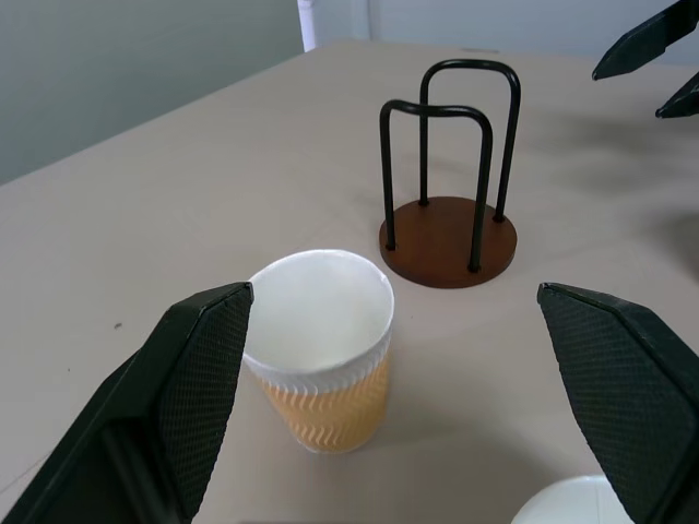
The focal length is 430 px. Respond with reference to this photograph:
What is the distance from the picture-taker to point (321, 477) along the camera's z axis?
214 mm

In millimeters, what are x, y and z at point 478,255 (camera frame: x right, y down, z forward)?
(89, -5, 295)

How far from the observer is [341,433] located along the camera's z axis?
0.668 ft

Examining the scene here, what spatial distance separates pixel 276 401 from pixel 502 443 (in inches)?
4.63

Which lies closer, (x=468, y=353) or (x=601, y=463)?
(x=601, y=463)

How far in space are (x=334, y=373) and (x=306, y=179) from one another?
0.298 metres

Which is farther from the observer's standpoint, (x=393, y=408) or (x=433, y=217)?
(x=433, y=217)

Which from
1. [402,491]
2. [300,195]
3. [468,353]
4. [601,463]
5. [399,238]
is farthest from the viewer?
[300,195]

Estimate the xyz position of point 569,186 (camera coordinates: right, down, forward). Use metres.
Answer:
(0.191, -0.067, 0.370)

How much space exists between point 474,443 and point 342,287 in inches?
4.14

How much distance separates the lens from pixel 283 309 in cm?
21.3

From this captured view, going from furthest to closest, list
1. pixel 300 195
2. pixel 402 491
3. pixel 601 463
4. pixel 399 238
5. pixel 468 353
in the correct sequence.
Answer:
pixel 300 195, pixel 399 238, pixel 468 353, pixel 402 491, pixel 601 463

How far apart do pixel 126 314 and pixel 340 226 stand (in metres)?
0.180

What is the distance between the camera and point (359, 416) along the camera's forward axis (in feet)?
0.651

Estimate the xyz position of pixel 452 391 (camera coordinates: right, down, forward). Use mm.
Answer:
(58, 72, 242)

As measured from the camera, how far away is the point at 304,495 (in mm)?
208

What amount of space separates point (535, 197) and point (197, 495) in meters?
0.360

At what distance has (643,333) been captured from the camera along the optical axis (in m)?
0.070

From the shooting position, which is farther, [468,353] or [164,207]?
[164,207]

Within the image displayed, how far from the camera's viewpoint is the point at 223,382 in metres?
0.083

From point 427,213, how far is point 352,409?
8.12 inches

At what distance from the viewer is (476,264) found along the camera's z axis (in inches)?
11.72

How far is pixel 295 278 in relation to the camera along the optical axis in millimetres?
216
